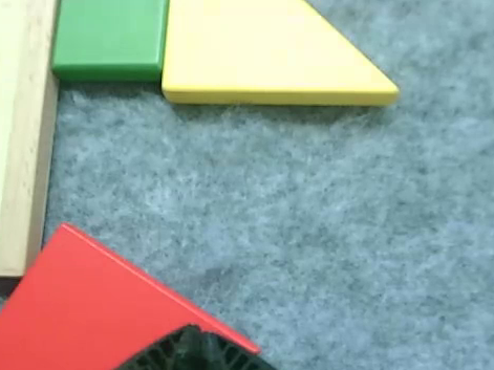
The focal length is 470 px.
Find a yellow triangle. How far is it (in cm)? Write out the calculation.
Location: (235, 50)
Endpoints: (166, 51), (359, 51)
Size in the image = 359 - 166 = 193 px
Actual size ~ 5.5 cm
Distance = focal length * actual size / size in the image = 470 * 5.5 / 193 = 13.4 cm
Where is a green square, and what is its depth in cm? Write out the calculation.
Location: (109, 40)
Endpoints: (56, 39), (164, 39)
Size in the image = 164 - 56 = 108 px
Actual size ~ 3.3 cm
Distance = focal length * actual size / size in the image = 470 * 3.3 / 108 = 14.4 cm
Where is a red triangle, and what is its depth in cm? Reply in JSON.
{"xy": [84, 310], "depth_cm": 12.8}
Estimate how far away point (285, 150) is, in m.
0.14
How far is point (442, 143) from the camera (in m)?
0.14
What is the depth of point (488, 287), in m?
0.13
